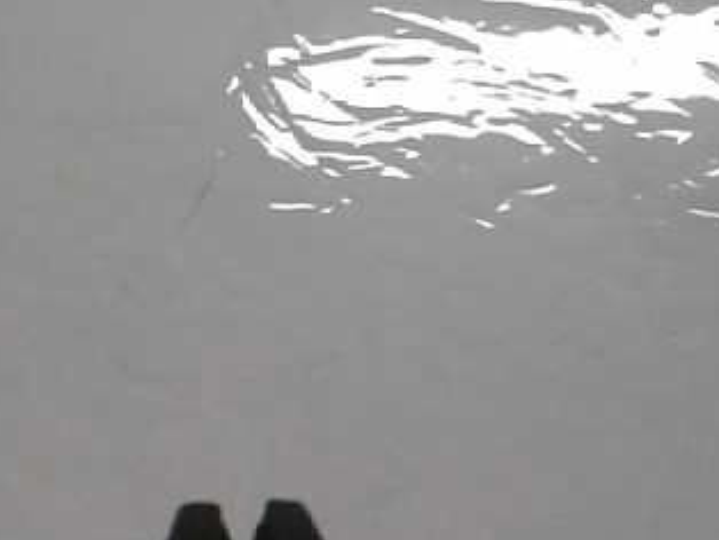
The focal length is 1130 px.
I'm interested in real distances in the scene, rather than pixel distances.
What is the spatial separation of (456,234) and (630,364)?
0.051 m

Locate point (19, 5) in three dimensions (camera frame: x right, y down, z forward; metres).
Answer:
(-0.090, -0.070, 0.291)

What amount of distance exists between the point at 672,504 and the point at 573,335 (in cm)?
4.3

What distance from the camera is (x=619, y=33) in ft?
1.016

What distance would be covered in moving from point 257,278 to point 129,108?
0.186ft

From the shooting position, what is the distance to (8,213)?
271mm

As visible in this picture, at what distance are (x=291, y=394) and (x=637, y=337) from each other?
82mm

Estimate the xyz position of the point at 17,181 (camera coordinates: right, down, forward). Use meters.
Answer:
(-0.085, -0.022, 0.275)

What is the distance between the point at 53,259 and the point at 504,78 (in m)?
0.126

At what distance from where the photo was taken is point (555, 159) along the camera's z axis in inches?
11.61

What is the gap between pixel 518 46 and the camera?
12.01 inches

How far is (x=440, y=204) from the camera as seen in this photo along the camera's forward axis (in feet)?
0.940

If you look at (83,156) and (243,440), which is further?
(83,156)

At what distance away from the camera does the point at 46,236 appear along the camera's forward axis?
27.1 cm

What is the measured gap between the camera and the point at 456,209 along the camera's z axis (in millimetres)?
287

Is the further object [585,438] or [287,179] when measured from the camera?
[287,179]

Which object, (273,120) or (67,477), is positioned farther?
(273,120)

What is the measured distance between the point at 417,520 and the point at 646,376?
0.210ft

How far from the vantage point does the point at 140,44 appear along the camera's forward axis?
11.50 inches

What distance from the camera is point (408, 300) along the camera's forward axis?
0.904 feet

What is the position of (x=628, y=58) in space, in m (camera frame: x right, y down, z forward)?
(0.070, -0.056, 0.307)
